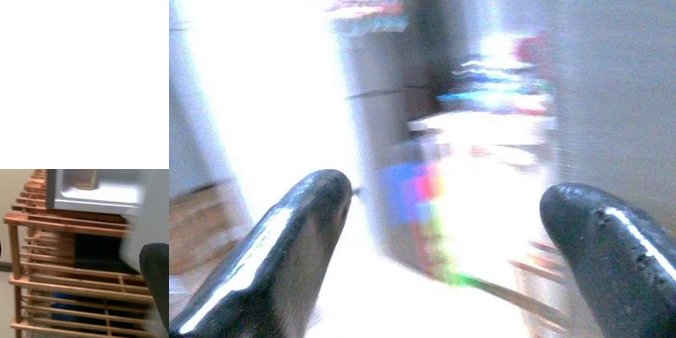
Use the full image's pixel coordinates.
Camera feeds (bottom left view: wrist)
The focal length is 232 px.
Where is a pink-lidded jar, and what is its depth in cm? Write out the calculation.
Pixel: (85, 172)
Edges: (73, 171), (97, 173)
Apparent size = sqrt((97 - 73)^2 + (173 - 171)^2) = 24 px
Real size: about 6.0 cm
Depth = focal length * real size / apparent size = 232 * 6.0 / 24 = 58.0 cm
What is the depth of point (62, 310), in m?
0.81
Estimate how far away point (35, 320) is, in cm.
90.0
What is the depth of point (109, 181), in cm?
65.9
